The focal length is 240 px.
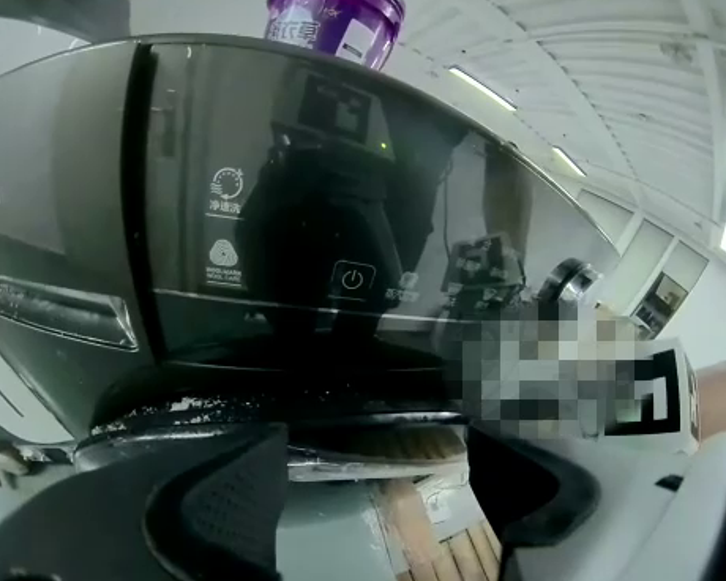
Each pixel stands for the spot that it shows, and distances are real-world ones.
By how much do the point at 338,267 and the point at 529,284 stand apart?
0.414 ft

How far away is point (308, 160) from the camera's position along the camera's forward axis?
74mm

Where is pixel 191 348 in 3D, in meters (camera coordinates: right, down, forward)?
(-0.085, 0.027, 0.102)

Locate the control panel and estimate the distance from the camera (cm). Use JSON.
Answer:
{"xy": [292, 253], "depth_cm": 9.0}

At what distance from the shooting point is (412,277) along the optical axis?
109mm

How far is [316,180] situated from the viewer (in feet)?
0.255

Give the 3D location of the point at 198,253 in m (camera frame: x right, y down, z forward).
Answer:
(-0.062, -0.015, 0.080)

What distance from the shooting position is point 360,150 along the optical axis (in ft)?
0.248

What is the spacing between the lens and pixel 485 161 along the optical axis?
0.087m

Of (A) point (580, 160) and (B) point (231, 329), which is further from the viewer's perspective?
(A) point (580, 160)

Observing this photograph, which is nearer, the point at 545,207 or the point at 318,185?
the point at 318,185

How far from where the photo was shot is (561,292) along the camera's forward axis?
0.151 meters

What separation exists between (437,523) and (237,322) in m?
1.147

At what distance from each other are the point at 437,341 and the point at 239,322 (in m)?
0.112

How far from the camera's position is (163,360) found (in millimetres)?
102

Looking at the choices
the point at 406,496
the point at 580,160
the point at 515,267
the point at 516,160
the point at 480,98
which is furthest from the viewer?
the point at 580,160

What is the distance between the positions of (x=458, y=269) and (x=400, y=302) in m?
0.034

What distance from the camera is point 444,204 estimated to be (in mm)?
94
